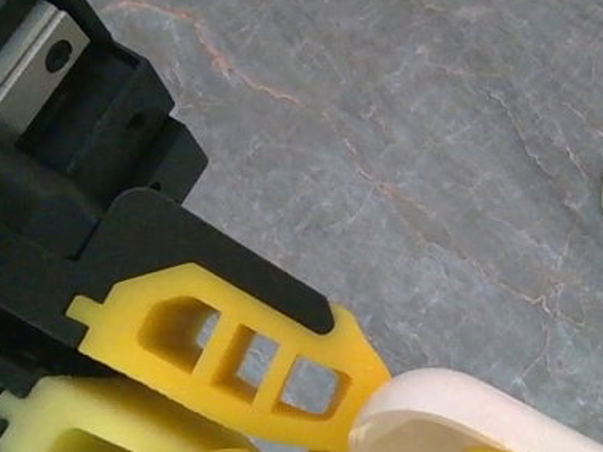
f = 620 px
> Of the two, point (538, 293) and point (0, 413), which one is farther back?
point (538, 293)
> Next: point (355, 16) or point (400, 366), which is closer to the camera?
point (400, 366)
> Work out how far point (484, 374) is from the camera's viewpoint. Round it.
about 39 centimeters
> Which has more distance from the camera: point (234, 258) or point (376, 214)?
point (376, 214)
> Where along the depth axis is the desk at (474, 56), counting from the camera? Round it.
about 43 centimeters
